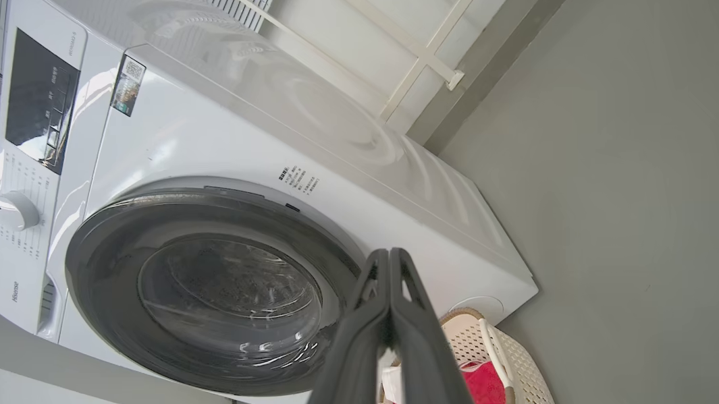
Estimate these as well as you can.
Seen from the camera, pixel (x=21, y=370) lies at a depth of 1150 millimetres.
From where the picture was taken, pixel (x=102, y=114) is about 406 millimetres away.
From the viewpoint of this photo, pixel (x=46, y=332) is 601 millimetres away.
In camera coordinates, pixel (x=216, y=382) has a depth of 638 millimetres.
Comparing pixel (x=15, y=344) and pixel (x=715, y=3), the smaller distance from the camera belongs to pixel (x=715, y=3).
